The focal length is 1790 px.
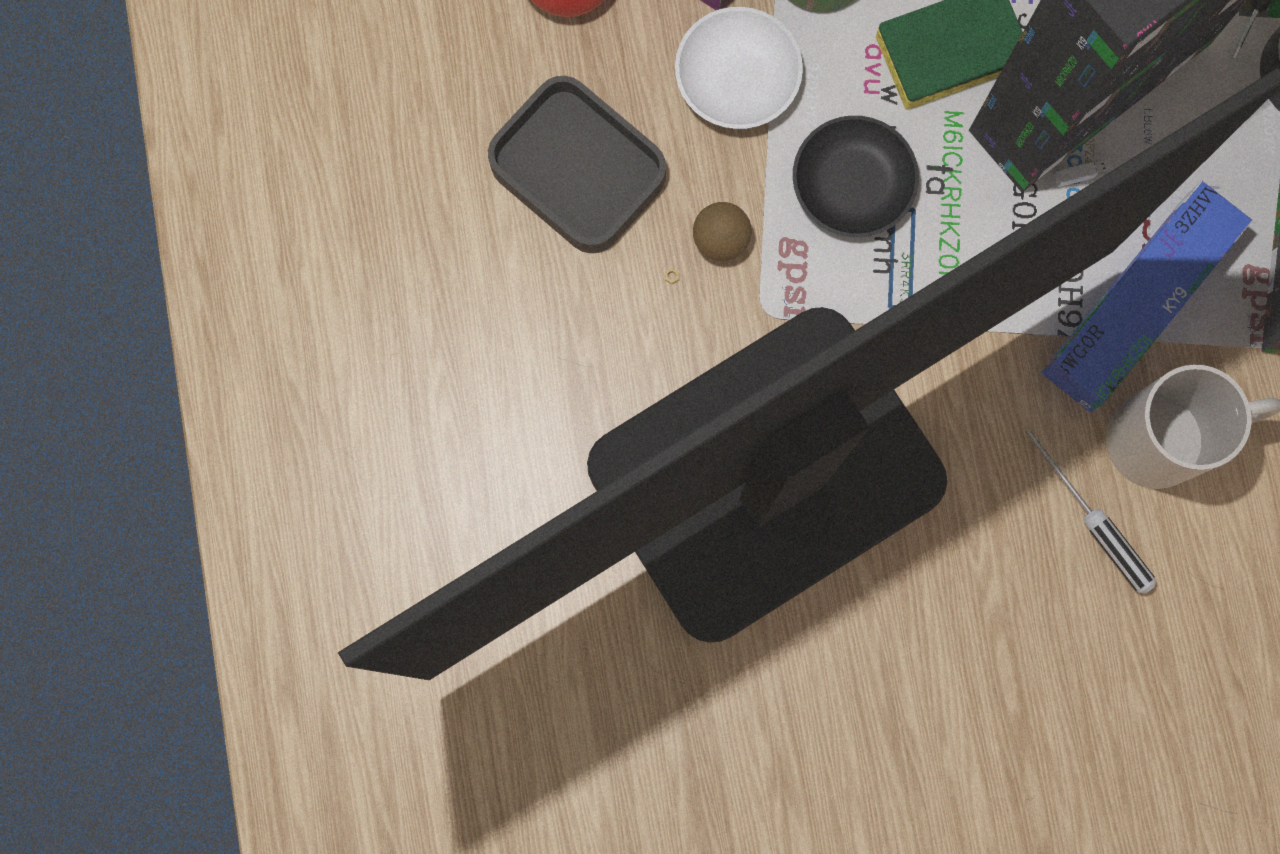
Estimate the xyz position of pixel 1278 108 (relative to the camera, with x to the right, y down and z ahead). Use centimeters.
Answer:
(47.3, -23.6, 133.0)

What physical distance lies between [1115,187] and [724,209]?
432 mm

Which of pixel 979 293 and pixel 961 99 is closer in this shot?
pixel 979 293

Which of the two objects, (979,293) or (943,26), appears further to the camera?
(943,26)

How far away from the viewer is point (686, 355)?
4.286ft

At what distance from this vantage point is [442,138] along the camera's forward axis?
1.333 metres

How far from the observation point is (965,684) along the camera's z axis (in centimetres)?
126.8

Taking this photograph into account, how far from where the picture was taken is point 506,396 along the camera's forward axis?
1.302 meters

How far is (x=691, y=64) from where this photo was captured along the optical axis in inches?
52.30

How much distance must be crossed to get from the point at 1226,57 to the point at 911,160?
0.836 feet

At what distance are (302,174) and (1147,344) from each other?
2.047ft

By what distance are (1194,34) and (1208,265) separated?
6.49 inches

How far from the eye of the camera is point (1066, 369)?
126.1 centimetres

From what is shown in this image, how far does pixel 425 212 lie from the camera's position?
1.324 meters

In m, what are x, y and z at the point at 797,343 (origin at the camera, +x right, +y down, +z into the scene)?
(0.114, -0.060, 1.295)

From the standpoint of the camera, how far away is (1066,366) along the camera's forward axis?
126.1 cm
